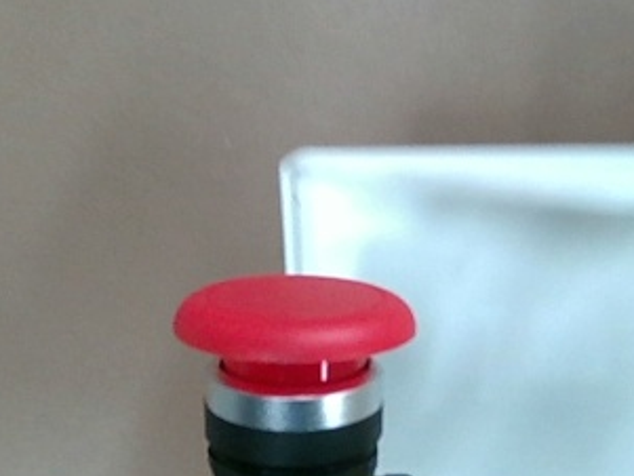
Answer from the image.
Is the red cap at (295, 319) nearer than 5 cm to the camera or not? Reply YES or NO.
NO
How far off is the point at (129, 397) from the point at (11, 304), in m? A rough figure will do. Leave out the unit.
0.07
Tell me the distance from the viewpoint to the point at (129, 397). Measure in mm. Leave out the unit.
400
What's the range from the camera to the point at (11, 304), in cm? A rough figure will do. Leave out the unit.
40
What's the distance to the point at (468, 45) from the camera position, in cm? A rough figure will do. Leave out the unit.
34
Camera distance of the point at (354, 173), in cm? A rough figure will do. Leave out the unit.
24
